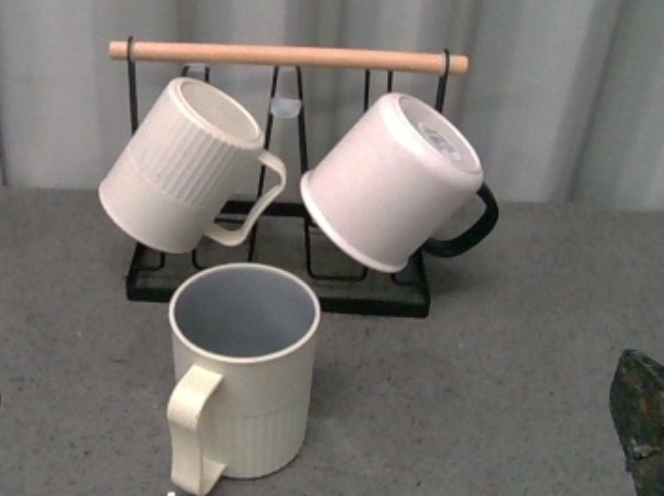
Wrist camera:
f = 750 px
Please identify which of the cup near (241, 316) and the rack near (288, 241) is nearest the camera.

The cup.

